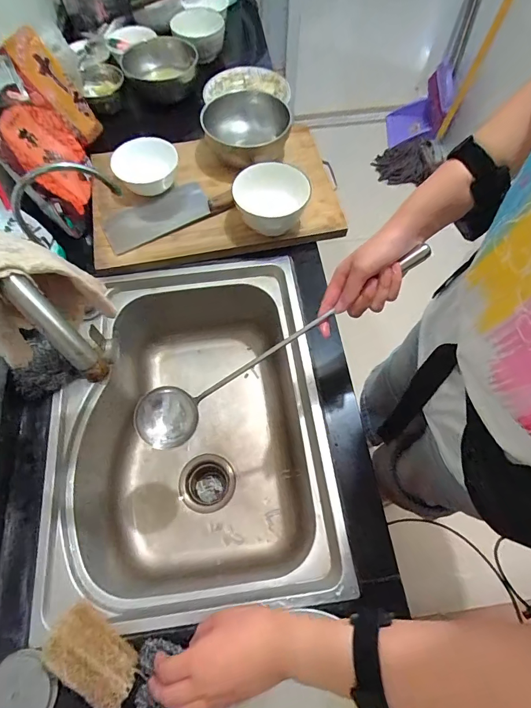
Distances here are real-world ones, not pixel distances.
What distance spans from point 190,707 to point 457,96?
207.6 centimetres

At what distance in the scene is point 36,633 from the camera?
1.466 ft

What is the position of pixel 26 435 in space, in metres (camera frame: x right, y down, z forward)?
(-0.358, 0.123, 0.556)

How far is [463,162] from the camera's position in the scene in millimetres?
395

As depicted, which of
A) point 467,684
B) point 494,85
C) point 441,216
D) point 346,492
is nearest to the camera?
point 467,684

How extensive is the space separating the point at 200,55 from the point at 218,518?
1.109 metres

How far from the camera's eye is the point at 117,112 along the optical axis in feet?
2.947

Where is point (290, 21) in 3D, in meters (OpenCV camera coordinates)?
(0.098, -1.356, 1.561)

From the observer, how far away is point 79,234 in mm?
741

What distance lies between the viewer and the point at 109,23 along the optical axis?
107.5 centimetres

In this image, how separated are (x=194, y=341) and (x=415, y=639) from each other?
64.0 cm

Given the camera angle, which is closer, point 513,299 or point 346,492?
point 513,299

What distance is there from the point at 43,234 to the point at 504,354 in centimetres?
69.4

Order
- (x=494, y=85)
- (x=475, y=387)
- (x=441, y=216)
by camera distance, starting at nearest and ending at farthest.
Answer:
(x=475, y=387), (x=441, y=216), (x=494, y=85)

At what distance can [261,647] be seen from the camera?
0.337m

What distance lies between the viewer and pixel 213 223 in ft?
2.399

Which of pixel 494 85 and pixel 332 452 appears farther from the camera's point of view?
pixel 494 85

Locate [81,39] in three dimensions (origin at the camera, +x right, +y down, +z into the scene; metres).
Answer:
(-0.508, -0.867, 1.041)

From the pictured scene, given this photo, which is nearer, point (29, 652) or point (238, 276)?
point (29, 652)

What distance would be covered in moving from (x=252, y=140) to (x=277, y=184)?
21.1 cm

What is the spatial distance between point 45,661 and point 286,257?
0.664 metres

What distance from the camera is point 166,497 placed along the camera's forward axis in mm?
699

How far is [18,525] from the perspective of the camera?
50.3cm
